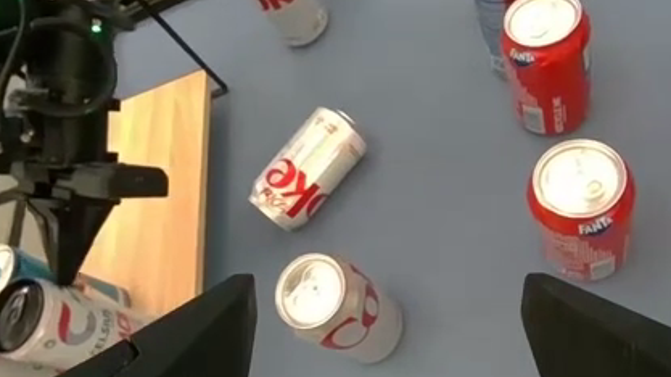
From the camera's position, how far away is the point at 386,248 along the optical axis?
1.568 ft

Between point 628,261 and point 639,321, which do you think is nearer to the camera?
point 639,321

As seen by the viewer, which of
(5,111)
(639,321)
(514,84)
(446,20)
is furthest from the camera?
(446,20)

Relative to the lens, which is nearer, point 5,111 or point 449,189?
point 5,111

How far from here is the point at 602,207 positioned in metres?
0.31

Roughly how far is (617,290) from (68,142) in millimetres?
411

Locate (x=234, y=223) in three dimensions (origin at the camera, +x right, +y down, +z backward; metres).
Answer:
(-0.110, 0.038, -0.565)

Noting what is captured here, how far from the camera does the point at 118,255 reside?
1.805 feet

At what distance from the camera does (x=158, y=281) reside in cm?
50.9

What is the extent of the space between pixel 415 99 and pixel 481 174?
0.384ft

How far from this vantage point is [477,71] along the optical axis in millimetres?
527

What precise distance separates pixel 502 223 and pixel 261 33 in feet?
1.36

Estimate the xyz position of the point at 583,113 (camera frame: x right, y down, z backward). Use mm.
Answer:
(215, -65, -450)

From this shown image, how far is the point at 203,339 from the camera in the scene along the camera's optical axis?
76mm

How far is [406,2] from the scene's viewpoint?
610mm

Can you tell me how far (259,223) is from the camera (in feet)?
1.81

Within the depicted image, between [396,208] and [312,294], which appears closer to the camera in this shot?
[312,294]

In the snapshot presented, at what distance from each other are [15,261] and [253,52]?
38.9 centimetres

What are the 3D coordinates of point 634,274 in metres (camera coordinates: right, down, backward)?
(0.226, 0.065, -0.386)

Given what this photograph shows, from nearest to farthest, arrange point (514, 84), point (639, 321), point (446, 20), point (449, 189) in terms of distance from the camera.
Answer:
1. point (639, 321)
2. point (514, 84)
3. point (449, 189)
4. point (446, 20)

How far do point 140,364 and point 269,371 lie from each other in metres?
0.43

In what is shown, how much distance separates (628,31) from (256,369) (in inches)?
18.22

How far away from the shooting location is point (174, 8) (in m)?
0.79
